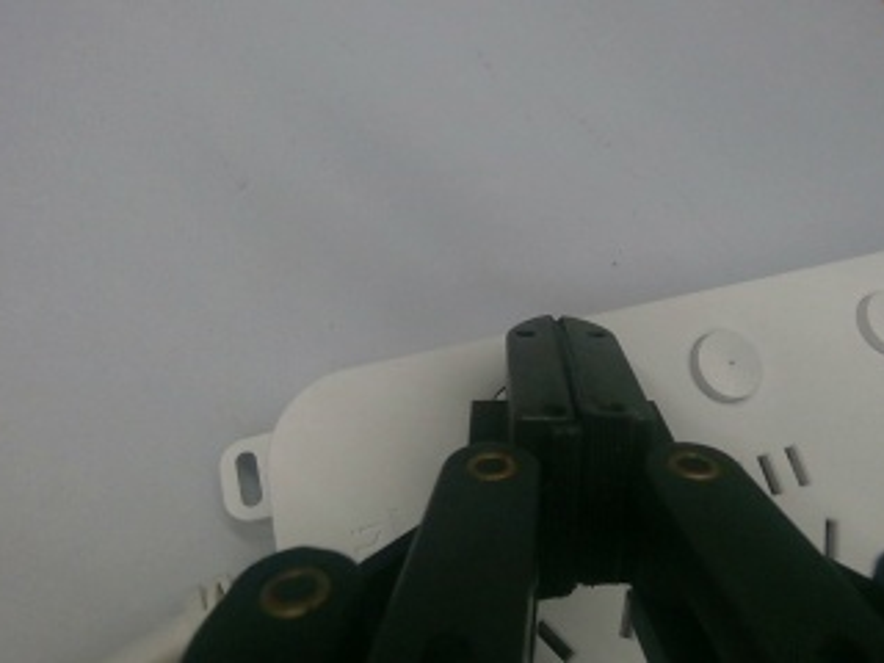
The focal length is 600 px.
- If the round button seen at column 727, row 363 is to end up where the power strip is now, must it go left or right in the camera view?
- right
- Would taping a card over the left half of the image leave the power strip mostly uncovered?
- yes
- Tapping the round button seen at column 727, row 363 on its left edge sends it which way, toward the centre or away from the centre of the image?
- away from the centre
